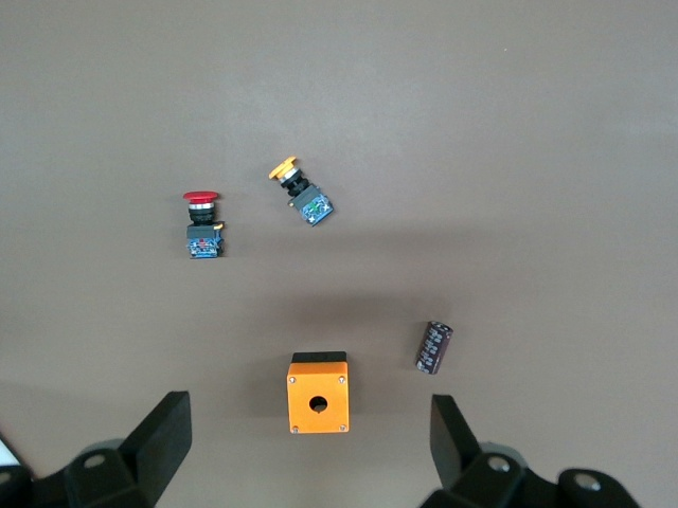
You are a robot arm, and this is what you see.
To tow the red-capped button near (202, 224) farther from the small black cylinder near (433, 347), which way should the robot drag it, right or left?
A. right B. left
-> B. left
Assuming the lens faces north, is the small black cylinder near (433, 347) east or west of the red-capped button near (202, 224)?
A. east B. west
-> A. east
